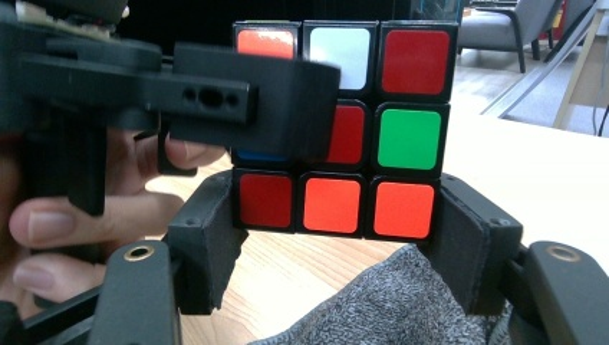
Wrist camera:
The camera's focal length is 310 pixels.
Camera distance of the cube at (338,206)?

83 mm

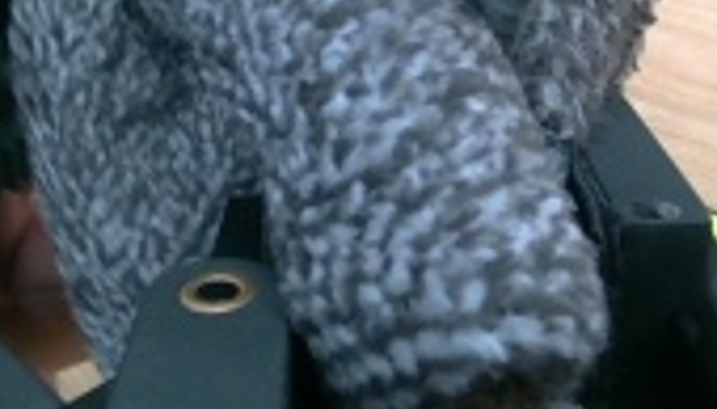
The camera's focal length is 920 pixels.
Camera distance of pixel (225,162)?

90 mm

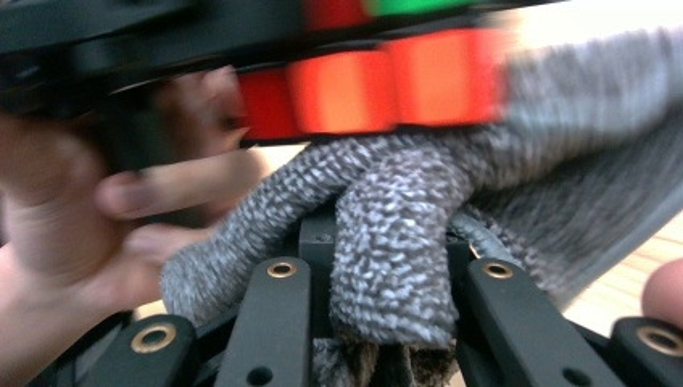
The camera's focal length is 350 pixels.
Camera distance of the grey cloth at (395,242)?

82 mm

